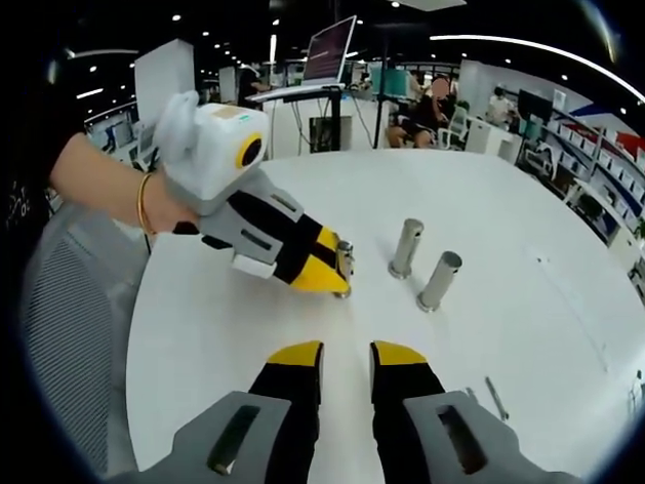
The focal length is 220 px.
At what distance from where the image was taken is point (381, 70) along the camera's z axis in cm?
122.9

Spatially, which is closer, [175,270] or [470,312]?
[470,312]

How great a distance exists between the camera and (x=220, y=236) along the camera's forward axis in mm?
142

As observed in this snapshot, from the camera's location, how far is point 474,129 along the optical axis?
93.99 inches

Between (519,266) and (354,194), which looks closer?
(519,266)

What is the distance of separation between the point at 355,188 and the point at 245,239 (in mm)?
263

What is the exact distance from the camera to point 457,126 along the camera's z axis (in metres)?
2.615

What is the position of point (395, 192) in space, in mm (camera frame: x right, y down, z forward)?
(127, -88, 361)

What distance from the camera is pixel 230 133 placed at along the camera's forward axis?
105 mm

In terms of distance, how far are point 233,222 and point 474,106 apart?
591.6cm

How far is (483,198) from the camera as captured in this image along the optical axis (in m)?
0.362

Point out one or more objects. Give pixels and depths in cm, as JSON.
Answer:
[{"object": "held pin", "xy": [344, 254], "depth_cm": 16.4}]

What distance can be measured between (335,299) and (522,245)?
0.329m

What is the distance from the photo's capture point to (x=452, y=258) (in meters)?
0.150

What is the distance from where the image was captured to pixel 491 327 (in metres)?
0.160

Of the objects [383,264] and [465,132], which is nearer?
[383,264]

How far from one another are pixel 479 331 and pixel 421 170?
1.275 feet

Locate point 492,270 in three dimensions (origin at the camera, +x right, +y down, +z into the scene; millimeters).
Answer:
(219, 36, 217)
